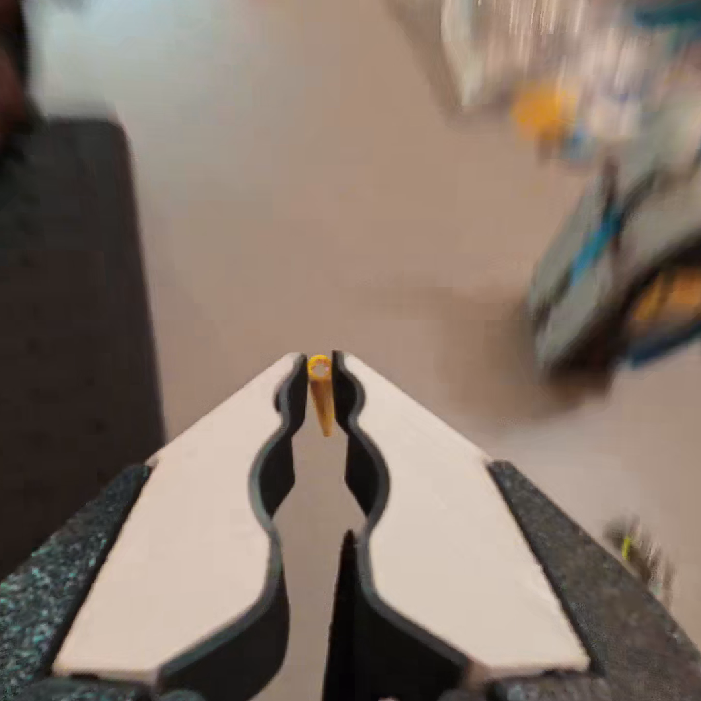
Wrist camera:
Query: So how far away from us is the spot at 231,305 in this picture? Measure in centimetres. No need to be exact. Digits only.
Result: 28
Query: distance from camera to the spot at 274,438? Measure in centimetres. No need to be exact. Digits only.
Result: 10
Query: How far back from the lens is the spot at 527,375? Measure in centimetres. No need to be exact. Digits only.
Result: 28
